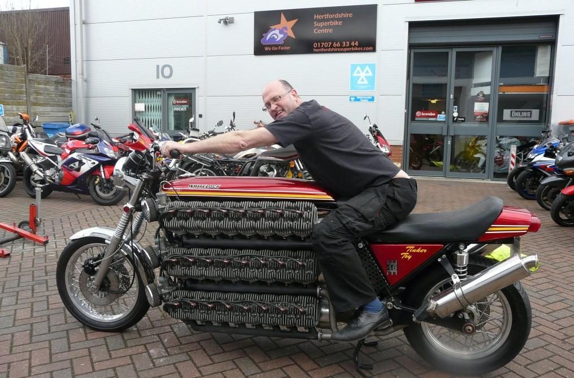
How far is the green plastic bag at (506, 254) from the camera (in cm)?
348.0
